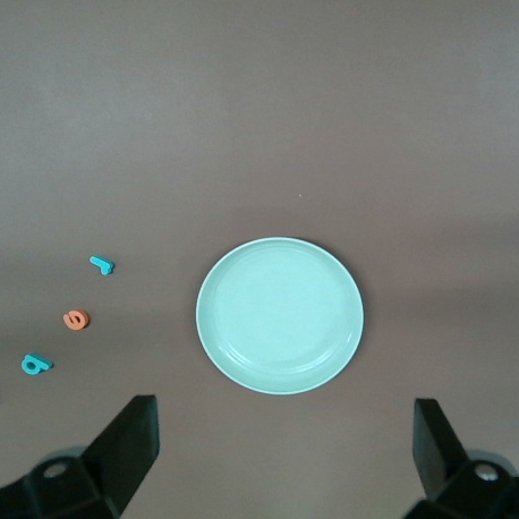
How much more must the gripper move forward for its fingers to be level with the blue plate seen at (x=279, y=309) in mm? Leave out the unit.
371

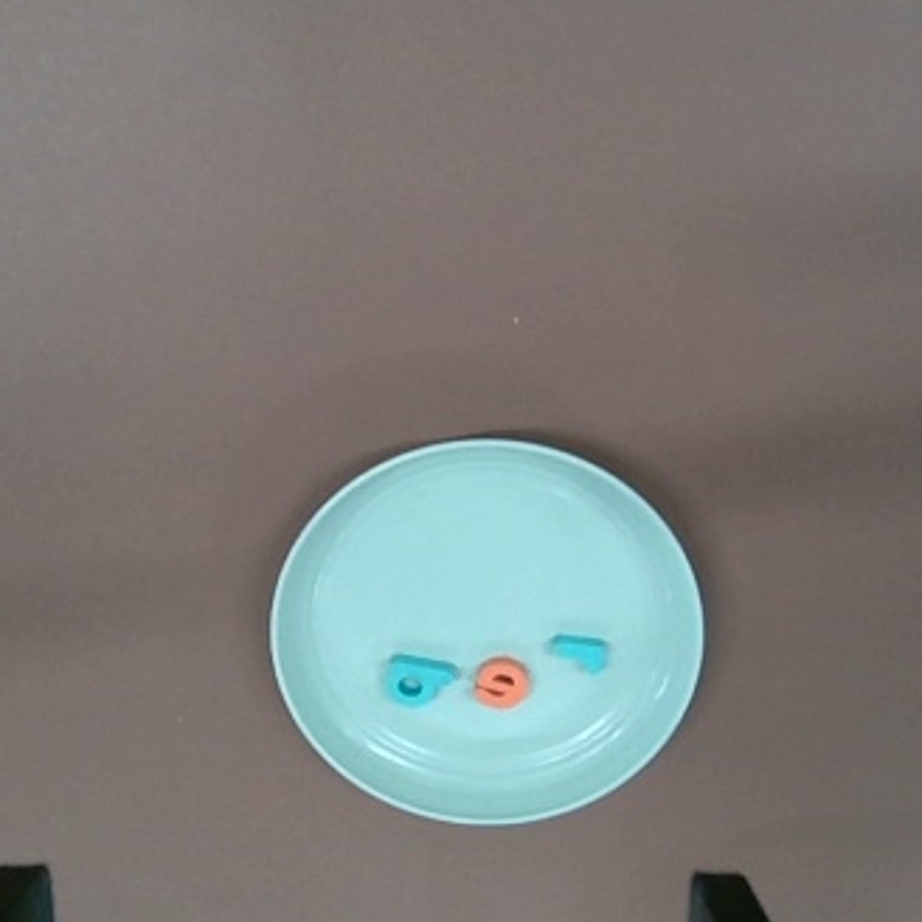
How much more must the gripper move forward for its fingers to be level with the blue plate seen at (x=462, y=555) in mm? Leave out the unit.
344

